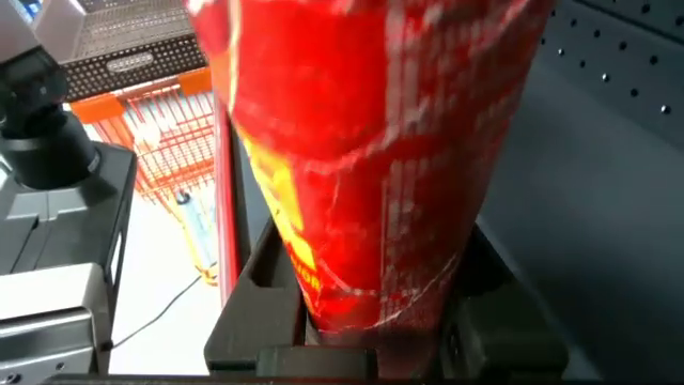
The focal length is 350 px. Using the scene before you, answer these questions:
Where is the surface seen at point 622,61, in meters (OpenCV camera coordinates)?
(0.215, -0.098, 0.263)

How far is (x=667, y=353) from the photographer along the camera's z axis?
0.156 meters

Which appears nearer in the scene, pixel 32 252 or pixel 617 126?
pixel 617 126

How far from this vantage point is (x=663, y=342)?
15.9cm

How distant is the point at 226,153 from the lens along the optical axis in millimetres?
265

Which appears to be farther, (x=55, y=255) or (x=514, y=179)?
(x=55, y=255)

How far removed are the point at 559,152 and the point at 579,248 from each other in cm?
8.1

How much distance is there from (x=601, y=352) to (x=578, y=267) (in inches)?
1.73

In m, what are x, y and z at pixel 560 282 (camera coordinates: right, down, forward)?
(0.118, 0.049, 0.184)

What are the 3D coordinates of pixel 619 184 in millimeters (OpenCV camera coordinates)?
(179, -4, 222)

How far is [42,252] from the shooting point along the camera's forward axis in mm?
370

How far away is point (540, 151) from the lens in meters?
0.248

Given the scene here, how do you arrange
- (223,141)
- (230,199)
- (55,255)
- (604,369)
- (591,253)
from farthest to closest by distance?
(55,255), (223,141), (230,199), (591,253), (604,369)

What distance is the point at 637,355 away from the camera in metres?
0.157

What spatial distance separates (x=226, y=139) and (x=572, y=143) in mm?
260

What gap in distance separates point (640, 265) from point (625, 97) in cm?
15.0

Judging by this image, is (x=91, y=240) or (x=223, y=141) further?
(x=91, y=240)

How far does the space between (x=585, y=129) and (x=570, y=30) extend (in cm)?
10.4

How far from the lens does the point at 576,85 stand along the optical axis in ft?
0.992

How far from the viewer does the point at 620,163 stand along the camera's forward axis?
0.767 ft

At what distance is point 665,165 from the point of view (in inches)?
9.04

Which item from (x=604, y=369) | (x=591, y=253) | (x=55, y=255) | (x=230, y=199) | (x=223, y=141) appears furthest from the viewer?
(x=55, y=255)
